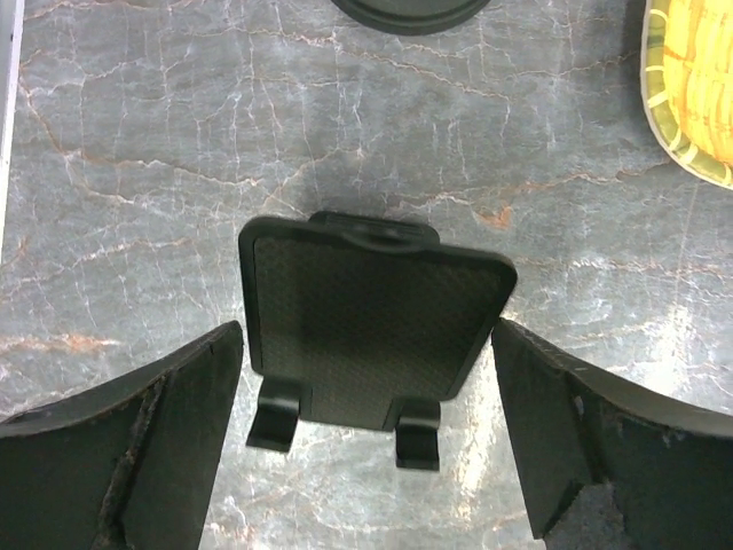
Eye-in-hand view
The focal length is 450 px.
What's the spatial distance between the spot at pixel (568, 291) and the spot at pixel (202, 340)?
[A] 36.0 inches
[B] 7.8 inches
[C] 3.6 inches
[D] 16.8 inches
B
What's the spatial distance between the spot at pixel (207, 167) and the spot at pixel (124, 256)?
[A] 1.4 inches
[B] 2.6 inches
B
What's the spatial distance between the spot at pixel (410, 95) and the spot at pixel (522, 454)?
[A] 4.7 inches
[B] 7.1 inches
B
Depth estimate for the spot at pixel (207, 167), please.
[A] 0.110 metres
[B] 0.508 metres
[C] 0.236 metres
C
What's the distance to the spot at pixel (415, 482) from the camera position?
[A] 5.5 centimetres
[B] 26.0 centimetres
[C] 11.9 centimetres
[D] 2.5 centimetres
B
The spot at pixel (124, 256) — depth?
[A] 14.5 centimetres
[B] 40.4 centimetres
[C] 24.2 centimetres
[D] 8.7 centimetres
C
